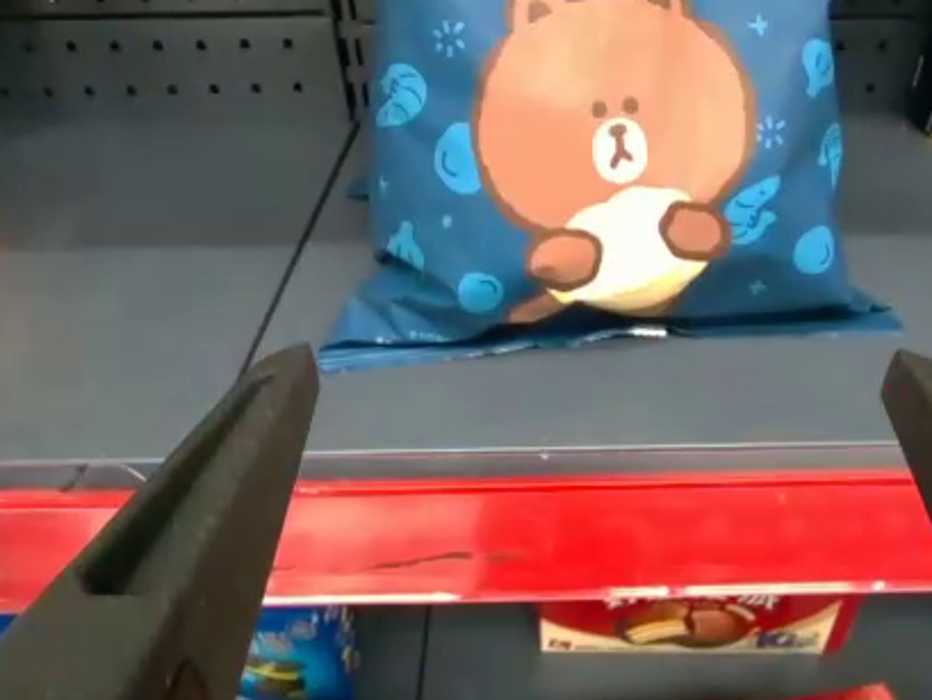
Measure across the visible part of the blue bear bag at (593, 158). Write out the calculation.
Physical size ≈ 17.0 cm
Endpoints: (370, 176), (842, 140)
Apparent size = √((842 - 370)² + (176 - 140)²) = 473 px
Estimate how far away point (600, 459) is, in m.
0.24
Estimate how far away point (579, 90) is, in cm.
23.6
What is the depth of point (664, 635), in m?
0.66
